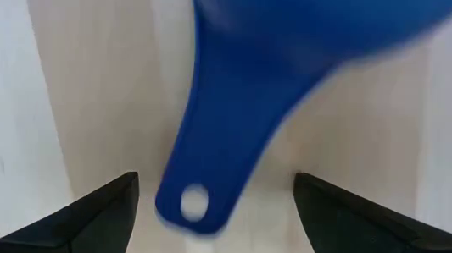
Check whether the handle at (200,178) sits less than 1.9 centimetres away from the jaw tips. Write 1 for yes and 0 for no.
1
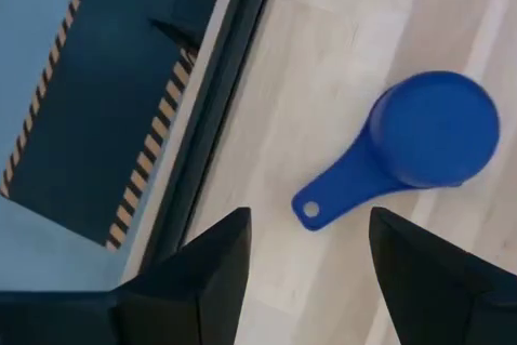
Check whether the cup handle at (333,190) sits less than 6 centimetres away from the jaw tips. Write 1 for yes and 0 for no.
0
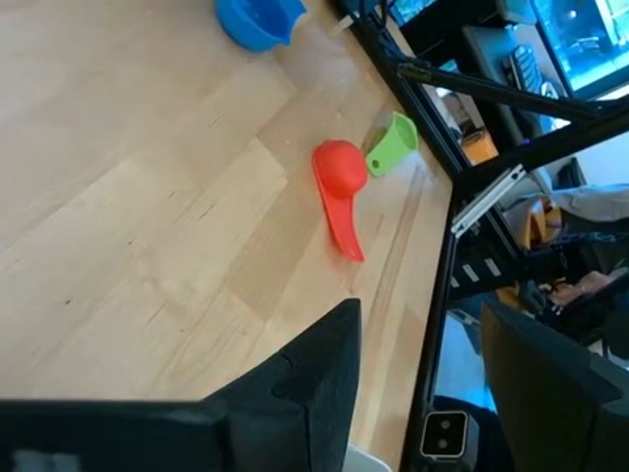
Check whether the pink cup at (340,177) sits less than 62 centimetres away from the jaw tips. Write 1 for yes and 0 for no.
1
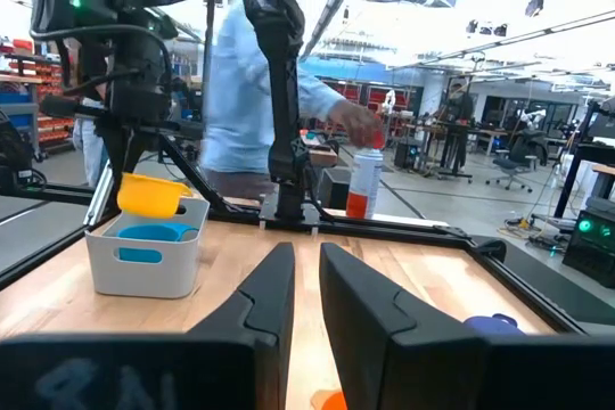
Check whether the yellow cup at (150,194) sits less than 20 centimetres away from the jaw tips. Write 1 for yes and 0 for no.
0
